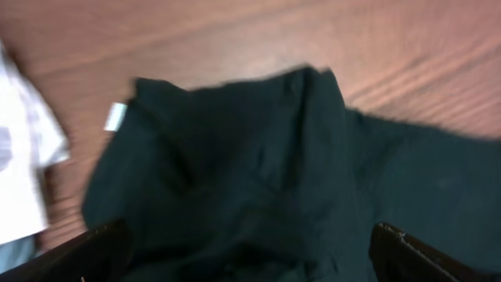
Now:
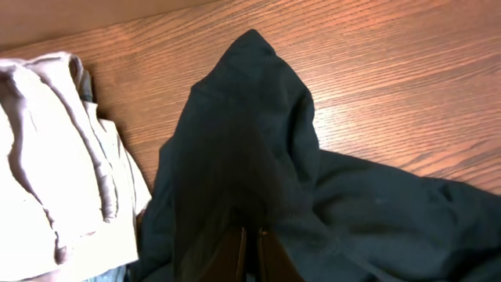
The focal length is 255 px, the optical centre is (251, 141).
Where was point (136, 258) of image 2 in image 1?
[44, 228]
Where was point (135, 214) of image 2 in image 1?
[37, 161]
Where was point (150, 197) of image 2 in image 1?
[65, 141]
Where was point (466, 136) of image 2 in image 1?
[468, 34]
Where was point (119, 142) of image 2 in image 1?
[4, 60]
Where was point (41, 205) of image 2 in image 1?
out of view
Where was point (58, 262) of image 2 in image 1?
out of view
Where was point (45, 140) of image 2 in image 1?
out of view
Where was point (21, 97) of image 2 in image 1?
out of view
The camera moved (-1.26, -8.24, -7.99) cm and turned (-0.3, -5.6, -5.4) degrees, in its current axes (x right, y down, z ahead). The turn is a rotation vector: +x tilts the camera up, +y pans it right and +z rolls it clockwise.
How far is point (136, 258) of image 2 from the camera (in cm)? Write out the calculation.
Match in image 1: (44, 228)
Lens distortion: small
With the camera's turn undone = (44, 228) rotated by (0.3, 5.6, 5.4) degrees = (76, 203)
Parallax in x = 76 − 136 = -60 px
Pixels from centre = 76 − 251 = -175 px
Depth = (focal length × move right − pixels from centre × move ahead) / parallax = (255 × (-1.26) − (-175) × (-7.99)) / (-60) = (-321.3 − 1398.25) / (-60) = -1719.55 / (-60) = 28.7 cm
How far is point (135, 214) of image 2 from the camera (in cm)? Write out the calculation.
Match in image 1: (37, 161)
Lens distortion: small
With the camera's turn undone = (37, 161) rotated by (0.3, 5.6, 5.4) degrees = (76, 141)
Parallax in y = 141 − 214 = -73 px
Pixels from centre = 141 − 141 = 0 px
Depth = (focal length × move down − pixels from centre × move ahead) / parallax = (255 × (-8.24) − 0 × (-7.99)) / (-73) = (-2101.2 − 0) / (-73) = -2101.2 / (-73) = 28.8 cm
